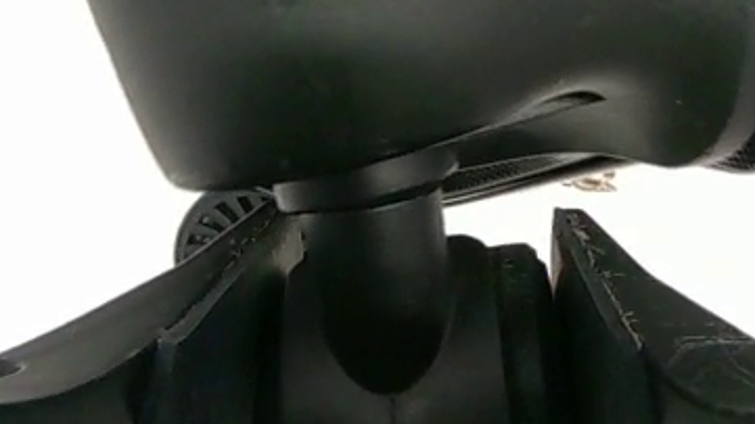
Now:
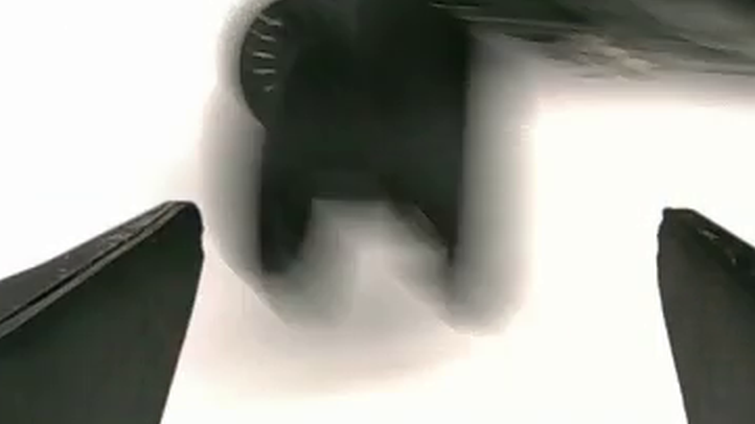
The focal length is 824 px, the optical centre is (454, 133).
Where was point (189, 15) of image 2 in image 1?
out of view
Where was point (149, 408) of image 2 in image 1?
on the gripper
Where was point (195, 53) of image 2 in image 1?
out of view
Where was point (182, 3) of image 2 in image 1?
out of view
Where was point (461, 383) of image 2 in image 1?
out of view
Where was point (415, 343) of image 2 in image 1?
out of view
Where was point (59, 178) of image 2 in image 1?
out of view
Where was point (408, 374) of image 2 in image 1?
out of view
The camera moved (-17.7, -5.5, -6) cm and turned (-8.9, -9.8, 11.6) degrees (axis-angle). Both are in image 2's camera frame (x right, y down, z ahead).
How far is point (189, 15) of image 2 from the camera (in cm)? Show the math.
Same point in image 1: out of view, so can't triangulate
Depth by eye ≈ 30.6 cm
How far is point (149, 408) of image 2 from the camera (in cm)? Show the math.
Same point in image 1: it moves with the camera, so can't triangulate
Depth by eye ≈ 12.7 cm
